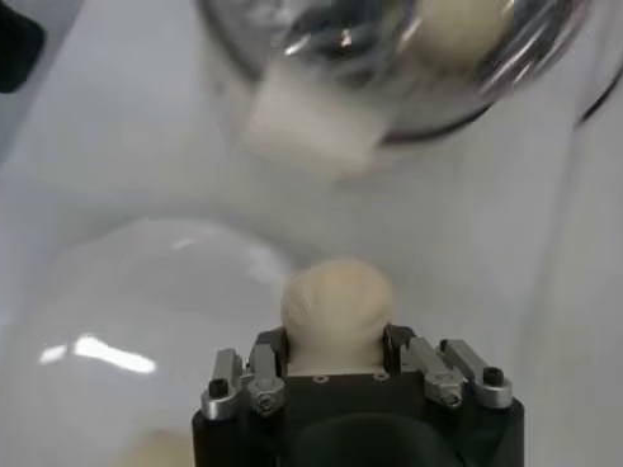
Q: Tell me which of pixel (557, 147) and pixel (185, 297) sits nearer to the lens. Tell me briefly.
A: I'd say pixel (185, 297).
Q: Range to pixel (286, 229), in mm? Tell me briefly.
A: Approximately 456 mm.
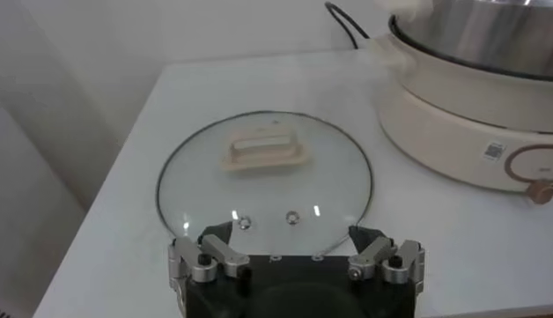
Q: Tell me which of pixel (437, 208) and pixel (384, 131) sits nearer to the lens. Tell me briefly.
A: I'd say pixel (437, 208).
Q: Range to pixel (336, 50), in mm? Tell me briefly.
A: Approximately 671 mm.
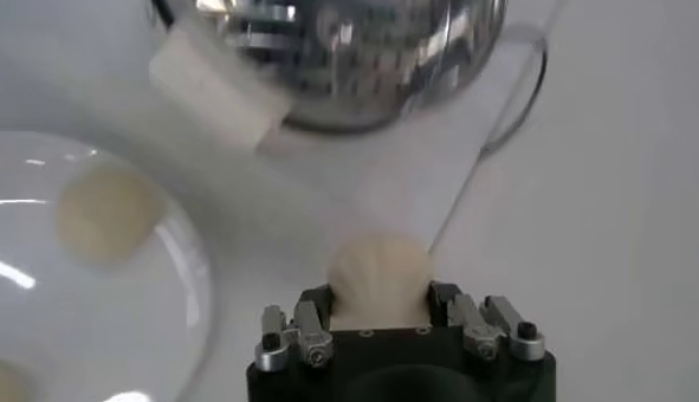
Q: Tell me which of pixel (586, 388) and pixel (438, 156) sits nearer to the lens. Tell me briefly.
A: I'd say pixel (438, 156).
Q: Range to pixel (38, 109), in mm? Tell me briefly.
A: Approximately 375 mm.
